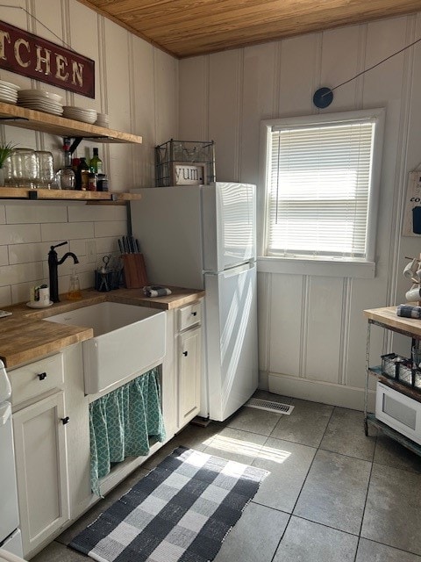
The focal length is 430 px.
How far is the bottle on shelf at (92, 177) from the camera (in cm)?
248.0
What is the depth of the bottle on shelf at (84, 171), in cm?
246.7
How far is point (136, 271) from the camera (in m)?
2.869
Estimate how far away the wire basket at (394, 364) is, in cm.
265.6
